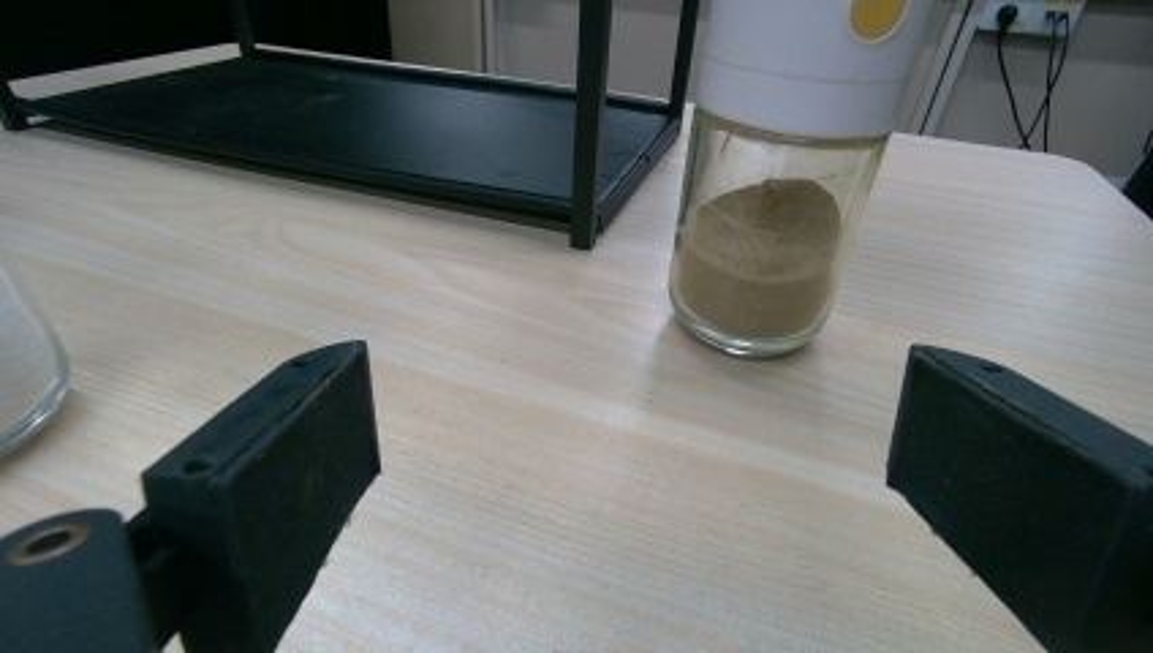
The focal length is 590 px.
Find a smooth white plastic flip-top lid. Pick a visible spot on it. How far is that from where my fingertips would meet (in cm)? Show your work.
Where the fingertips would meet: pixel (622, 361), depth ≈ 11.2 cm
Smooth white plastic flip-top lid: pixel (806, 61), depth ≈ 15.2 cm
Ahead = object depth - fingertip depth = 15.2 - 11.2 = 4.0 cm
Right of the fingertips ≈ 5.1 cm
Down from the fingertips ≈ -7.5 cm
Distance = √(ahead² + right² + down²) = √(4.0² + 5.1² + (-7.5)²) = 9.9 cm
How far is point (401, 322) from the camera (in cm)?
22.2
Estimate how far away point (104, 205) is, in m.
0.294
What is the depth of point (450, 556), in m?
0.144
